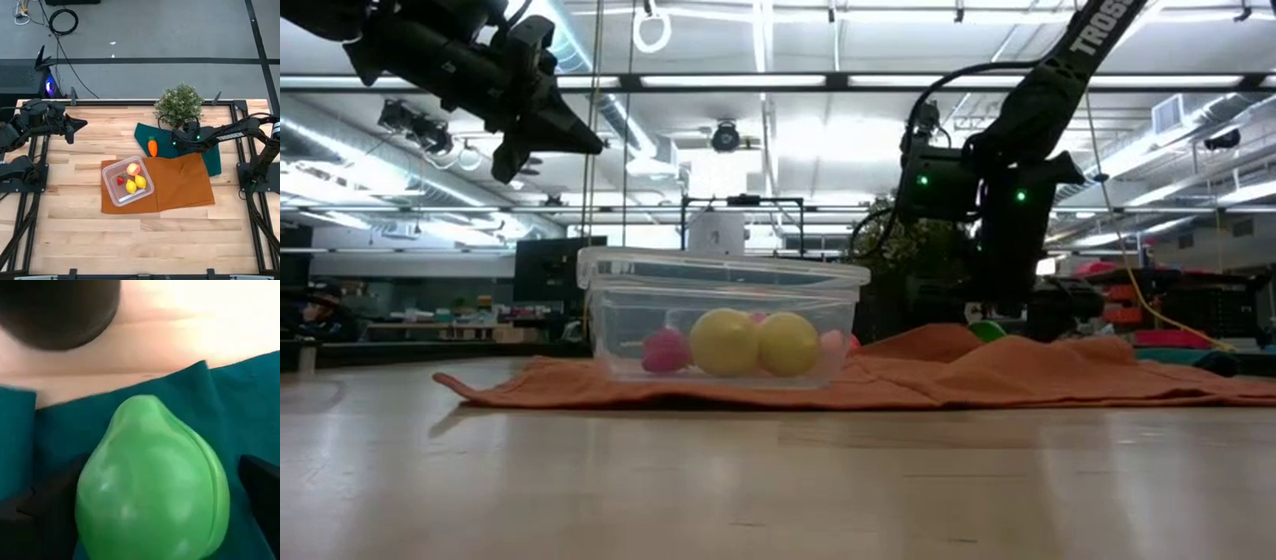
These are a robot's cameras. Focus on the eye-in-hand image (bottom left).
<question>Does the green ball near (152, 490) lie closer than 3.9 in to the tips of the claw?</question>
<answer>yes</answer>
